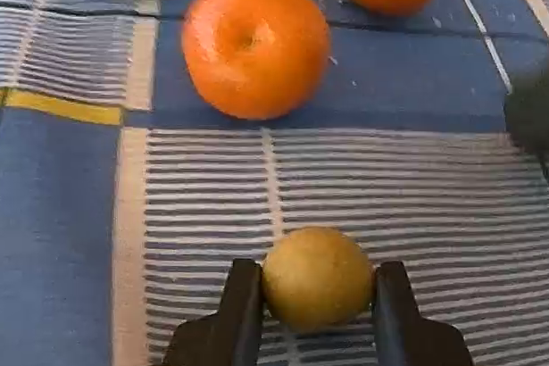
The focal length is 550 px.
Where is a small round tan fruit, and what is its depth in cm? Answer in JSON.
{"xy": [316, 269], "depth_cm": 10.9}
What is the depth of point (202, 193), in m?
0.143
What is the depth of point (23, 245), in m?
0.121
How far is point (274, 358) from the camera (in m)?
0.118
